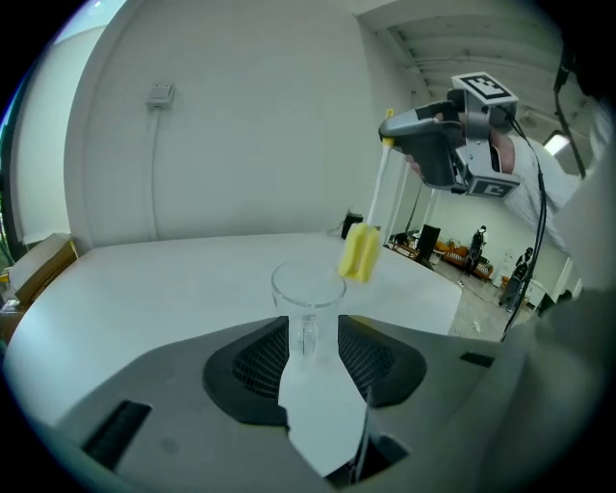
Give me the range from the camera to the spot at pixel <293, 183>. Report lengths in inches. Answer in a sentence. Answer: In this image, the depth of the spot at pixel <293, 183> is roughly 25.0 inches.
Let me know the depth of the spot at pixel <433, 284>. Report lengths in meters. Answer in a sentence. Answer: The estimated depth of the spot at pixel <433, 284> from the camera is 0.363 meters.
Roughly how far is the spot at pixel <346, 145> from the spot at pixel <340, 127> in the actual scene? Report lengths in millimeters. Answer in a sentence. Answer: The segment joining the spot at pixel <346, 145> and the spot at pixel <340, 127> has a length of 108 millimeters.
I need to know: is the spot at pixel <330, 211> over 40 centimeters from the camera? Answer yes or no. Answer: yes
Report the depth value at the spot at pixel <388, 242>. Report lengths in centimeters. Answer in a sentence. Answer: From where the picture was taken, the spot at pixel <388, 242> is about 170.4 centimeters away.
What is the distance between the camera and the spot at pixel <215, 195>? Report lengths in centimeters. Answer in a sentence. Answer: The spot at pixel <215, 195> lies at roughly 46.7 centimeters from the camera.
